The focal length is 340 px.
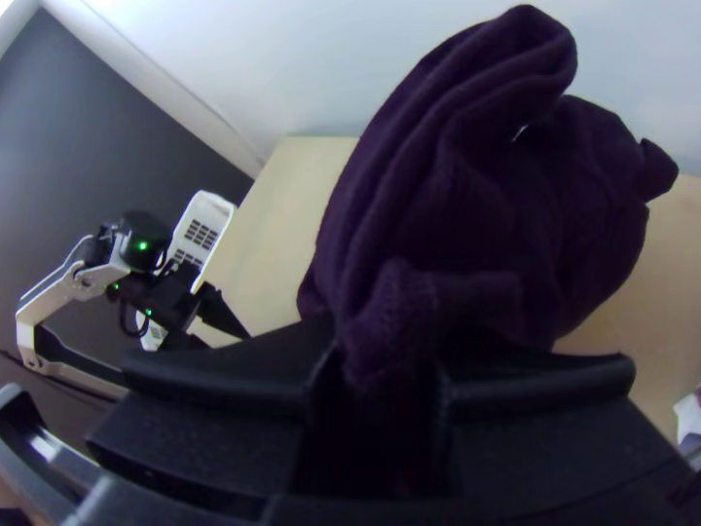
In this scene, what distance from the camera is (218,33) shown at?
53.7 centimetres

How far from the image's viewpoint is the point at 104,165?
1.275 meters

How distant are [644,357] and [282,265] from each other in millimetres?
573

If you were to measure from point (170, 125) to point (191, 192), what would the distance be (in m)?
0.372

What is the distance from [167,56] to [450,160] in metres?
1.060

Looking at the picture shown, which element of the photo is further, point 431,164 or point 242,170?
point 242,170

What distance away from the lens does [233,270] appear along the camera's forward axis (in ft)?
2.415

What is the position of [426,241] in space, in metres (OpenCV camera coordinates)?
(0.020, -0.006, 0.086)

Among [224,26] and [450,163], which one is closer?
[450,163]

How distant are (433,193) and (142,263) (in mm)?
400

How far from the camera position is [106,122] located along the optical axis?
1214 mm

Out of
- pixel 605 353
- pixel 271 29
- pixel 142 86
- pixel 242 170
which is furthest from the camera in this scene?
pixel 242 170

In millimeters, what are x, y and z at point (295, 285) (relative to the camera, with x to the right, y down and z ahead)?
(-94, 40, 570)

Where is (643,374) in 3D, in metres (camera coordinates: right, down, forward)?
(0.265, 0.117, 0.209)

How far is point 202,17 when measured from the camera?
498 mm

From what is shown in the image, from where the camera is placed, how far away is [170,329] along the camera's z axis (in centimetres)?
38.8

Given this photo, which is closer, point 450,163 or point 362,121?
point 450,163

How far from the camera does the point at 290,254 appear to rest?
2.023ft

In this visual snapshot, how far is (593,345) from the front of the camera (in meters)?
0.256

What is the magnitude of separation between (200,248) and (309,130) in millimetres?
675

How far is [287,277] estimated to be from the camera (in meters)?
0.594

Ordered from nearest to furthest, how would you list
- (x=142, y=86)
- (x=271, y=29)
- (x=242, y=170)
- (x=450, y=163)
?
1. (x=450, y=163)
2. (x=271, y=29)
3. (x=142, y=86)
4. (x=242, y=170)

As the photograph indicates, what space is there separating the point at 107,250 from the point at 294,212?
1.275ft
